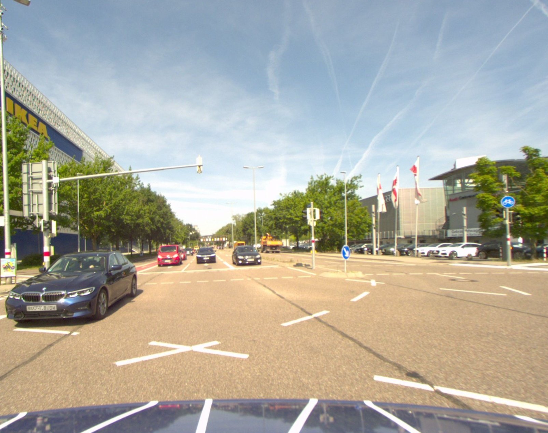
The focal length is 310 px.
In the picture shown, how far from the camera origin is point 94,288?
18.7ft

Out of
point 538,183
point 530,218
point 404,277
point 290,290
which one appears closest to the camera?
point 290,290

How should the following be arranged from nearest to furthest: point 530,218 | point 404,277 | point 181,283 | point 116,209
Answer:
1. point 181,283
2. point 404,277
3. point 530,218
4. point 116,209

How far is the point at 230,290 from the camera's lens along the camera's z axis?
35.0 feet

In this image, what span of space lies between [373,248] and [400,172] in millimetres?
10454

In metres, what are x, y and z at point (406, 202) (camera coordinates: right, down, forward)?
(23.97, -2.23, 65.98)

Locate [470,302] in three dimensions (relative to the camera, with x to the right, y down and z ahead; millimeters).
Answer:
(4635, 2169, 8636)

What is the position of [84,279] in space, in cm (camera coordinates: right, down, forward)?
(-416, 137, 600)

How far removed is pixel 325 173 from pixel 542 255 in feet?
112

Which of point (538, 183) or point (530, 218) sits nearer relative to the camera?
point (538, 183)

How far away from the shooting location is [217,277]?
1542 centimetres

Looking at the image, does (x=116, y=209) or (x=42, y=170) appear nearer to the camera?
(x=42, y=170)

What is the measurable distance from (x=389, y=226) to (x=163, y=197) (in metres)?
50.9

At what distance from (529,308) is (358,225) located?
3964 cm

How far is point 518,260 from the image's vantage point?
2280 cm

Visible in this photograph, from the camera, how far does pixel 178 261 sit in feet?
85.9

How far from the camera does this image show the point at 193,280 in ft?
46.7

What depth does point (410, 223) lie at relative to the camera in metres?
65.8

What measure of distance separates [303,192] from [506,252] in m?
31.0

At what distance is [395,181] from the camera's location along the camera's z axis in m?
33.4

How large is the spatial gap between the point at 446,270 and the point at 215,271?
12539mm

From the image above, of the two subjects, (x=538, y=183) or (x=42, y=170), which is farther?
(x=538, y=183)

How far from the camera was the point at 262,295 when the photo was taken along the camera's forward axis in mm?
9546
